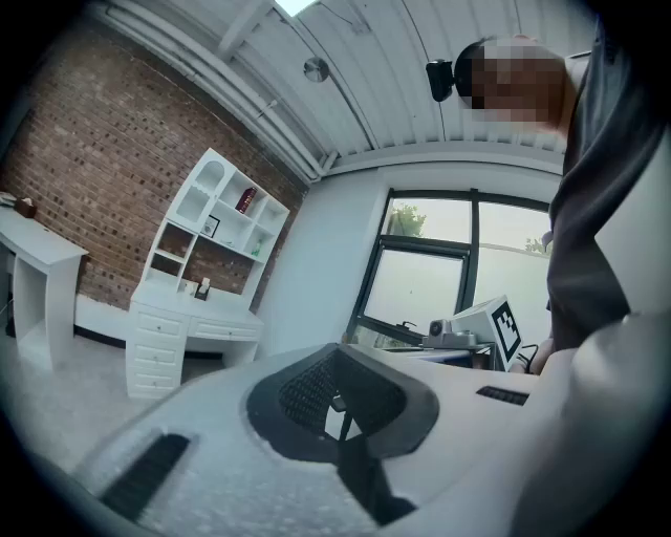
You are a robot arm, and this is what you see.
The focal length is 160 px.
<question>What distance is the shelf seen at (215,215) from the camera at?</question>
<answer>128 centimeters</answer>
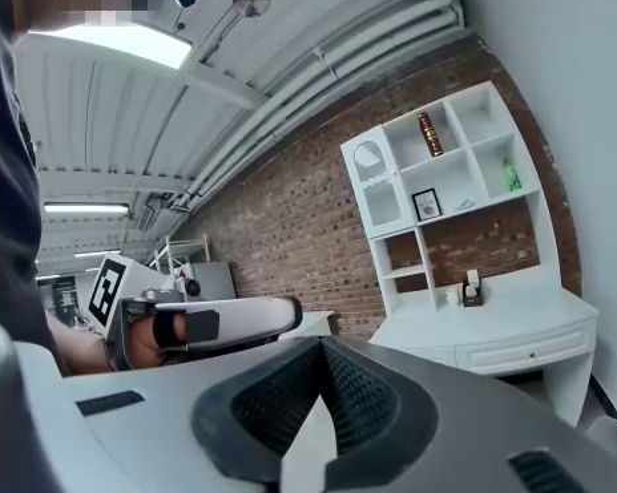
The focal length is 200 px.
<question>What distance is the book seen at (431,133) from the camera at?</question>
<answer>90 centimeters</answer>
